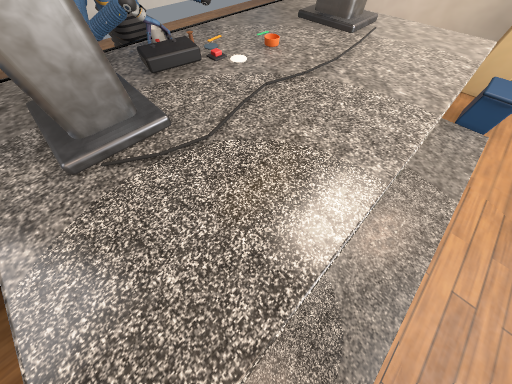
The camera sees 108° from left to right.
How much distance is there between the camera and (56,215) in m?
0.588

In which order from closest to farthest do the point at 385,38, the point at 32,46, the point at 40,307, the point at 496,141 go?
the point at 40,307 < the point at 32,46 < the point at 385,38 < the point at 496,141

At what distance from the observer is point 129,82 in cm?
102.2

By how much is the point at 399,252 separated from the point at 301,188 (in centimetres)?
122.6

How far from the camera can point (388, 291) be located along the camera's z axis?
122.4cm

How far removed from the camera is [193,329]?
434 mm

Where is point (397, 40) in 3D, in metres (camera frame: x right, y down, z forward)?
(1.044, -1.117, 1.373)

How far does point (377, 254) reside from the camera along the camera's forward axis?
4.438ft

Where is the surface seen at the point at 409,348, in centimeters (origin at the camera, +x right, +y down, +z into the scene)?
(88.9, 90.7, 107.9)

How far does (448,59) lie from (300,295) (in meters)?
1.762

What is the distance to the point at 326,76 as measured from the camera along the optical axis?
1077mm

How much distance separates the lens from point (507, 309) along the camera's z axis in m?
1.188

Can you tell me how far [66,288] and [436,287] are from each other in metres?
1.910

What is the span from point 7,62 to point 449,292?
231.4 cm

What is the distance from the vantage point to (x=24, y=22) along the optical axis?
1.554ft

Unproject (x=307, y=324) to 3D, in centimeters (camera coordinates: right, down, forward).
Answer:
(31.1, 80.0, 112.4)

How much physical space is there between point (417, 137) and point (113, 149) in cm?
124.6

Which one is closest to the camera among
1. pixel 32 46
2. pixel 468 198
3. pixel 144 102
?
pixel 32 46

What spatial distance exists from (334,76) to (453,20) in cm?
396.2

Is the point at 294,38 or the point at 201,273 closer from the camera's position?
the point at 201,273

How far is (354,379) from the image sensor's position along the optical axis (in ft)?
3.266

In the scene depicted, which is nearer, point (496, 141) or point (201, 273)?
point (201, 273)
